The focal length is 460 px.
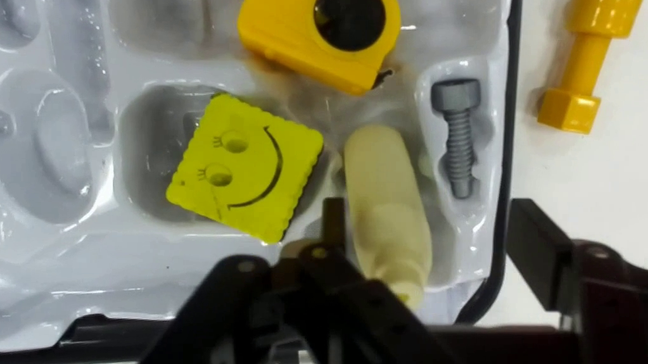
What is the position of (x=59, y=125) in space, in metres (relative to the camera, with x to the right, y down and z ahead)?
(-0.113, -0.025, 0.204)

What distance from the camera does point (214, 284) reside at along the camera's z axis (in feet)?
0.362

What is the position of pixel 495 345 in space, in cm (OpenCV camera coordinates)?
(3.4, 3.2, 9.2)

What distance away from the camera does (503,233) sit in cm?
22.0

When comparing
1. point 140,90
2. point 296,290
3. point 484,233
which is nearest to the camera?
point 296,290

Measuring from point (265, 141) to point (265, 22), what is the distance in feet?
0.156

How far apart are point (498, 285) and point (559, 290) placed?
101 mm

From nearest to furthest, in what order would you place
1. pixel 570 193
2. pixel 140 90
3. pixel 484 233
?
pixel 140 90 → pixel 484 233 → pixel 570 193

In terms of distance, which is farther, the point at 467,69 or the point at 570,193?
the point at 570,193

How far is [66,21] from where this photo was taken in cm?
18.6

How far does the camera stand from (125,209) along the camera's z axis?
0.207 metres

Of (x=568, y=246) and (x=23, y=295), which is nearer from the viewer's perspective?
(x=568, y=246)

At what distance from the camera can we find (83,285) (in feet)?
0.759

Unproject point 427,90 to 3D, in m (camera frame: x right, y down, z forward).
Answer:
(0.043, -0.039, 0.193)

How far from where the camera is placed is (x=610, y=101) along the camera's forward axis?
0.798ft

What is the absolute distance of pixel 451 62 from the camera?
19.1 centimetres

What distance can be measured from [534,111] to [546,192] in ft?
0.160

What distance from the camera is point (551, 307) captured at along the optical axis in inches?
5.31

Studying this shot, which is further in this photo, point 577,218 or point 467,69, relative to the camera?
point 577,218

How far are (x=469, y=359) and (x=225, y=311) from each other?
50mm

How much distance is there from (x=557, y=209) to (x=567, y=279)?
0.158m

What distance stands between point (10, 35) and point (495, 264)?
9.18 inches

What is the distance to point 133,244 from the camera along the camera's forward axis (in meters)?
0.218
